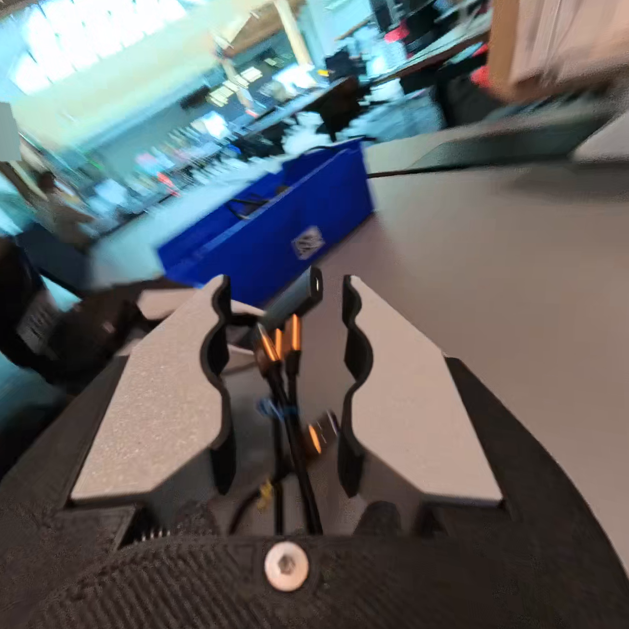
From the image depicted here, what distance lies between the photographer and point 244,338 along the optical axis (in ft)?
0.812

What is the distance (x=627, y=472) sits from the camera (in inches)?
7.01

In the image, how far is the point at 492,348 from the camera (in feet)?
0.862

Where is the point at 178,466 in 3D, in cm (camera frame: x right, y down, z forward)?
(-2.5, 2.7, 6.4)

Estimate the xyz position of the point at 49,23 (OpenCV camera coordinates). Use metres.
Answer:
(-3.287, -3.576, 4.217)

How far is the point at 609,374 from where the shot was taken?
217mm

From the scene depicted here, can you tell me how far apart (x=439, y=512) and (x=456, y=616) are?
0.016 metres

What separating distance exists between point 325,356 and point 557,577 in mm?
276

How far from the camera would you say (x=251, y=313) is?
24.2 centimetres

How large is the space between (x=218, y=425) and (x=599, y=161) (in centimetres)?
47.7

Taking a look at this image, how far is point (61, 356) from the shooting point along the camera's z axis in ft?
0.775

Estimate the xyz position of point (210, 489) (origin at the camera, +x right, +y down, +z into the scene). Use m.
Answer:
(-0.021, 0.035, 0.071)

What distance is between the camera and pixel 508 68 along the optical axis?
14.54 inches

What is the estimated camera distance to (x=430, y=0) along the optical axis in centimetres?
232.8

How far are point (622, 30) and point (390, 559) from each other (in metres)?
0.406

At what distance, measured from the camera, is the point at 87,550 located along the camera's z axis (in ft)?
0.171
